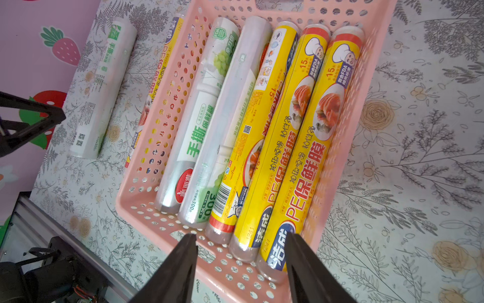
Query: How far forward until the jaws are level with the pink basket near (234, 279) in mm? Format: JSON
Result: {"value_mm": 46}
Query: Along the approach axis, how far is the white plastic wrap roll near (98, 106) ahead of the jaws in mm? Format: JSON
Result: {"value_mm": 305}
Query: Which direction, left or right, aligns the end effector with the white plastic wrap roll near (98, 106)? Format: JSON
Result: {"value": "left"}
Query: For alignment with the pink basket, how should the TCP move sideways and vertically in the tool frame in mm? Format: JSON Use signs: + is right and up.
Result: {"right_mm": -6, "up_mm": -118}
